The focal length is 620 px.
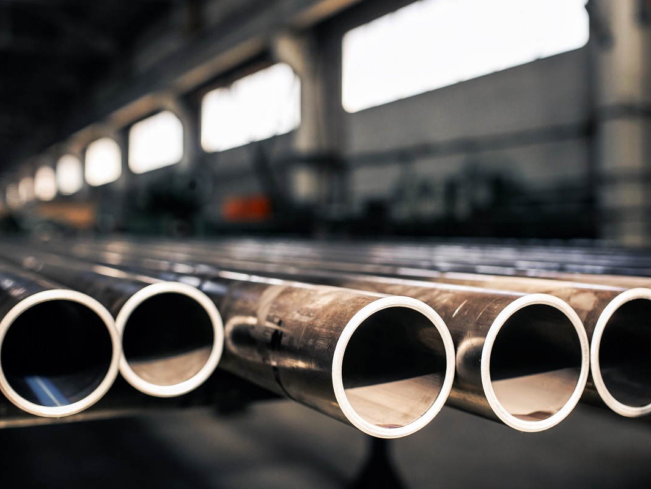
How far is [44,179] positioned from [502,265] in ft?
85.7

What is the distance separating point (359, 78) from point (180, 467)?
316 inches

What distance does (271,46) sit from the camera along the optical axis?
370 inches

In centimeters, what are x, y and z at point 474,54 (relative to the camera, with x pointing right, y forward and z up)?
(179, 742, 228)

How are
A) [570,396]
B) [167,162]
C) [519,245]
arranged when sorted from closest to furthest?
[570,396] → [519,245] → [167,162]

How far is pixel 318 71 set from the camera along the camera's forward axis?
32.0ft

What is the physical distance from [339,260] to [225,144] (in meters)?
10.9

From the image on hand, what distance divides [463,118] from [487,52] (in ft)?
2.77

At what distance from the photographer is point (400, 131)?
28.5ft

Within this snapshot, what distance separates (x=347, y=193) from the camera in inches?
380

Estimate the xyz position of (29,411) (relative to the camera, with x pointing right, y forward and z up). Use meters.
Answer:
(-0.33, 0.69, -0.19)

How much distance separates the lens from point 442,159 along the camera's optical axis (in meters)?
8.14

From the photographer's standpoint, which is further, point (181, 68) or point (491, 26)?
point (181, 68)

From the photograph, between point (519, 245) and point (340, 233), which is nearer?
point (519, 245)

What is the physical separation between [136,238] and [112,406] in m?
4.05

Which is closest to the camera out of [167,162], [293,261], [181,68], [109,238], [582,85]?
[293,261]

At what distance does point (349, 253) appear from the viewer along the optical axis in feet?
7.76

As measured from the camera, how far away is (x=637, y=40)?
5.67 metres

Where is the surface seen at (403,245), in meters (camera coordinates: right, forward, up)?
(0.40, 3.19, 0.00)

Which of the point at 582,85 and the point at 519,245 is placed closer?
the point at 519,245

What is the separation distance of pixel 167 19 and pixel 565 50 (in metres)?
8.52

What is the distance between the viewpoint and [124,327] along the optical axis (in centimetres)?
96

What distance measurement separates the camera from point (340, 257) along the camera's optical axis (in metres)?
2.07
